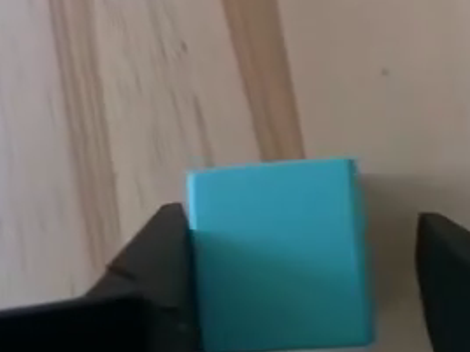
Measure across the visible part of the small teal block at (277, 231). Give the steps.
Physical span ≈ 2.9 cm
Edge pixels: (271, 163), (289, 349)
Apparent span = √((289 - 271)² + (349 - 163)²) = 187 px
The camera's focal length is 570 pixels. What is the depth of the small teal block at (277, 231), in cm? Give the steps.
Depth = focal length × physical span / apparent span = 570 × 2.9 / 187 = 8.8 cm
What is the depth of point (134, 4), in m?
0.129
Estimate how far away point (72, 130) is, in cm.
12.6
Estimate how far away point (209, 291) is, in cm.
8.7
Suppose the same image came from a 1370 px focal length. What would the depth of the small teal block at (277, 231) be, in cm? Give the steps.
Depth = focal length × physical span / apparent span = 1370 × 2.9 / 187 = 21.2 cm
